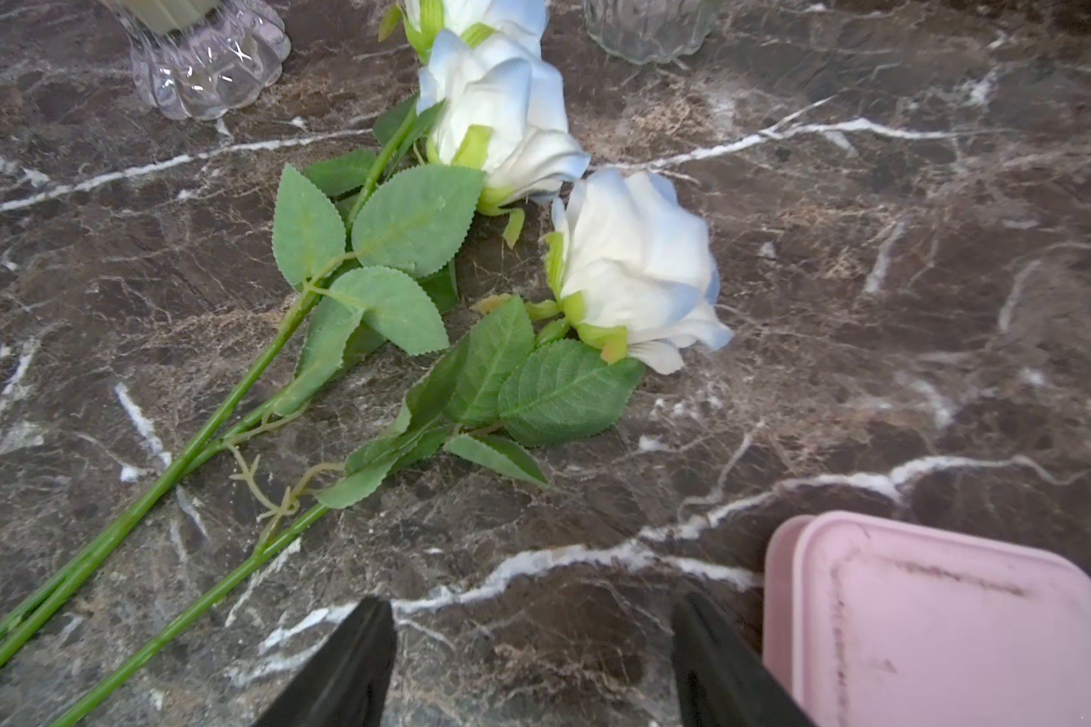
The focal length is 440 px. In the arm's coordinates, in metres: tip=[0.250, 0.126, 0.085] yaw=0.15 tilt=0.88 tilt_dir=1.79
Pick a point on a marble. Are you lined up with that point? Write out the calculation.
Marble: pixel (903, 136)
Going straight down, the gripper lands at: (543, 604)
Gap right in the image ≈ 0.185 m
Gap up in the image ≈ 0.203 m
Image right, in the arm's axes = (cos(yaw), sin(yaw)) = (cos(0.15), sin(0.15)) = (0.989, 0.149)
Image up, in the arm's axes = (-sin(yaw), cos(yaw)) = (-0.149, 0.989)
Move = gap right · image right + gap up · image up = 0.185 · (0.989, 0.149) + 0.203 · (-0.149, 0.989) = (0.153, 0.228) m
New position = tip + move = (0.250, 0.126) + (0.153, 0.228) = (0.403, 0.354) m
Length of the move = √(0.153² + 0.228²) = 0.275 m
Lined up (within 0.02 m)? 0.275 ≥ 0.02, so no
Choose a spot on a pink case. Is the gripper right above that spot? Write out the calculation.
Pink case: pixel (947, 649)
Going straight down, the gripper lands at: (543, 604)
Gap right in the image ≈ 0.117 m
Gap up in the image ≈ -0.009 m
Image right, in the arm's axes = (cos(yaw), sin(yaw)) = (cos(0.15), sin(0.15)) = (0.989, 0.149)
Image up, in the arm's axes = (-sin(yaw), cos(yaw)) = (-0.149, 0.989)
Move = gap right · image right + gap up · image up = 0.117 · (0.989, 0.149) + (-0.009) · (-0.149, 0.989) = (0.117, 0.009) m
New position = tip + move = (0.250, 0.126) + (0.117, 0.009) = (0.367, 0.135) m
Length of the move = √(0.117² + 0.009²) = 0.117 m
Lined up (within 0.02 m)? 0.117 ≥ 0.02, so no
